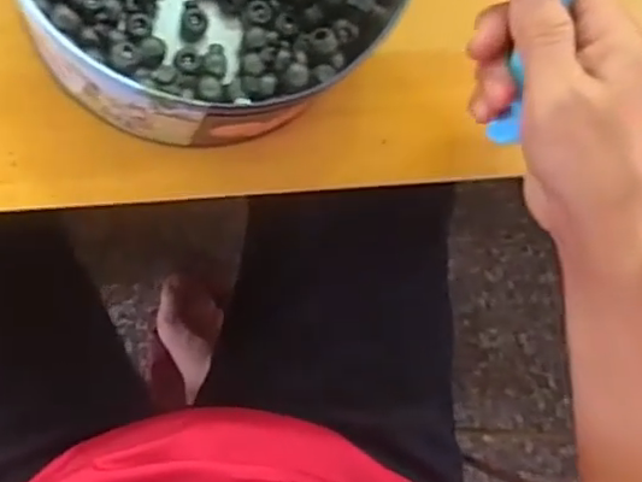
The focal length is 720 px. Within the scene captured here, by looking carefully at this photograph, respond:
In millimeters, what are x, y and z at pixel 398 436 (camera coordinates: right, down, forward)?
(51, 137, 523)

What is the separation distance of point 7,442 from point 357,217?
0.960ft

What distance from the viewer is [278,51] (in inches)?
15.06

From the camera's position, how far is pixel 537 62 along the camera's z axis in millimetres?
338

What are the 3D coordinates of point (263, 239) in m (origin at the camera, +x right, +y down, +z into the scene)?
(-0.047, -0.001, 0.563)

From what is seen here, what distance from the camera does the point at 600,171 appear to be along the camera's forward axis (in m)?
0.33

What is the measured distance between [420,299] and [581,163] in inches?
8.78

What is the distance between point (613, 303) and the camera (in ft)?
1.15

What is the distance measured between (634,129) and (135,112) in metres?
0.22

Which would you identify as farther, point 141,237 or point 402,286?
point 141,237

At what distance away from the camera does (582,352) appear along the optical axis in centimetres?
38.2

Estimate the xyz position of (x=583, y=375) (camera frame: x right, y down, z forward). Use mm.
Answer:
(127, 66, 386)

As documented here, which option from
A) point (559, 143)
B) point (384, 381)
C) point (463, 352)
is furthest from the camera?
point (463, 352)

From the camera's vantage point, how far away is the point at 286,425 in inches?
17.89

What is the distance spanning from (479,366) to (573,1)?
71.1 centimetres

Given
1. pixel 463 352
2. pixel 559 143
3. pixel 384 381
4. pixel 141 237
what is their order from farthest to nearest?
pixel 463 352 → pixel 141 237 → pixel 384 381 → pixel 559 143

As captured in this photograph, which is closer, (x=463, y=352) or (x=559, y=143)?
(x=559, y=143)

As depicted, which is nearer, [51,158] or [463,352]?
[51,158]

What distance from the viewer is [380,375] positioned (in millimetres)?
530

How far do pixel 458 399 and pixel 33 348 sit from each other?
66.4 cm

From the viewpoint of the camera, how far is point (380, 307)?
1.750ft

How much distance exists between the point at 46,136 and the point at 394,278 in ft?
0.89

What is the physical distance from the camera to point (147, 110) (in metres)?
0.33
